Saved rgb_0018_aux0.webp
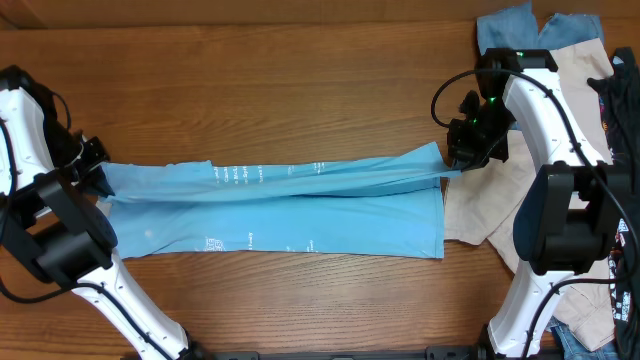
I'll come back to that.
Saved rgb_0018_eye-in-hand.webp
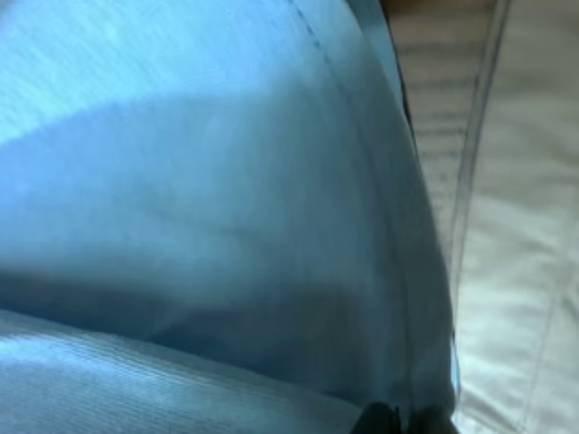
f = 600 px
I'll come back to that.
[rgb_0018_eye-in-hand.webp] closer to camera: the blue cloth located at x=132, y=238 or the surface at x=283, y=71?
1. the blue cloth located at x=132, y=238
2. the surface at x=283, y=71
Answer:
2
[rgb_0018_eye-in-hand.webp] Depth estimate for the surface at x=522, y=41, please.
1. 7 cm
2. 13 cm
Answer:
2
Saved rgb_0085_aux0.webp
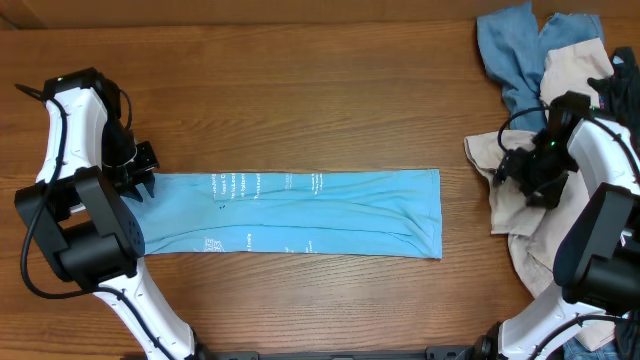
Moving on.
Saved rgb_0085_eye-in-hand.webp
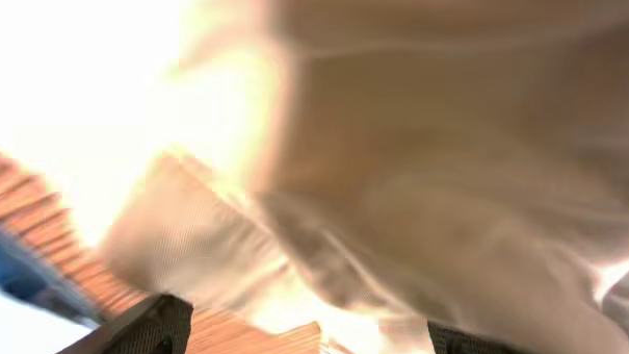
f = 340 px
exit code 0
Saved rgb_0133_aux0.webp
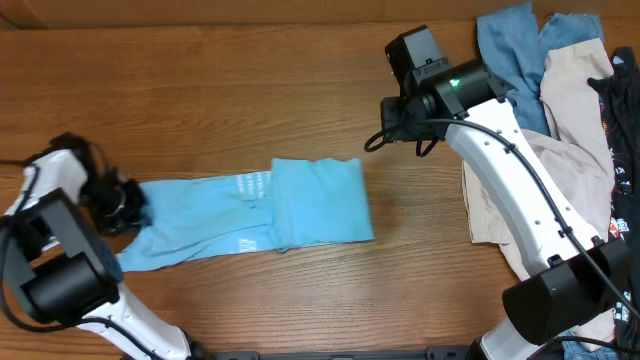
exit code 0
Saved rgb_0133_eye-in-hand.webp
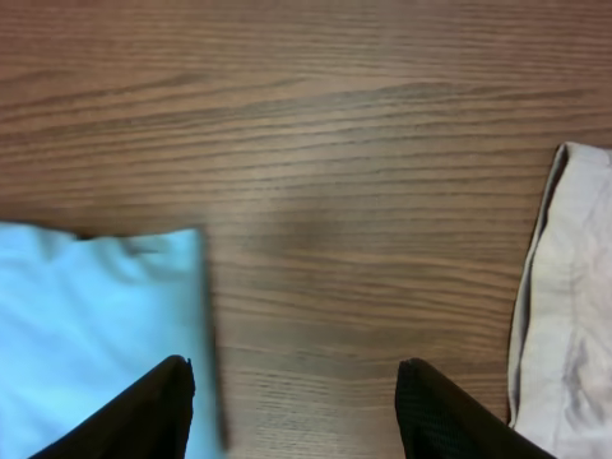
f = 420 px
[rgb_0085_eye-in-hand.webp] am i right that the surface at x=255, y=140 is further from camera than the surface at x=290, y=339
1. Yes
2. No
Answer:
2
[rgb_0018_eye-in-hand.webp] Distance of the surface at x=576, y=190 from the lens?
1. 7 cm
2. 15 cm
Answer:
2
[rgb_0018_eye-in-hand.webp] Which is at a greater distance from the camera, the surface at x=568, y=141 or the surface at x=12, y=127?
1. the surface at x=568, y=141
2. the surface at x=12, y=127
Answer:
2
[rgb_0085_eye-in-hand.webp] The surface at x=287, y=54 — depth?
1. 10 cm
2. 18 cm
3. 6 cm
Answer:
1
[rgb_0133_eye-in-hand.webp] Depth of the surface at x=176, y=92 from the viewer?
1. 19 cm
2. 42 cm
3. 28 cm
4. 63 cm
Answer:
3
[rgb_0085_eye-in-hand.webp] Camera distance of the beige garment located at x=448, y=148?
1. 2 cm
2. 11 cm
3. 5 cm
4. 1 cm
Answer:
2
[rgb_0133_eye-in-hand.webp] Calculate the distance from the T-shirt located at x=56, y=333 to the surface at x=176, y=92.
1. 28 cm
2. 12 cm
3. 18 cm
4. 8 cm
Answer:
3
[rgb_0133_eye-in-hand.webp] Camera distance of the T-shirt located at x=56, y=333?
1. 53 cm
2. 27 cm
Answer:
2
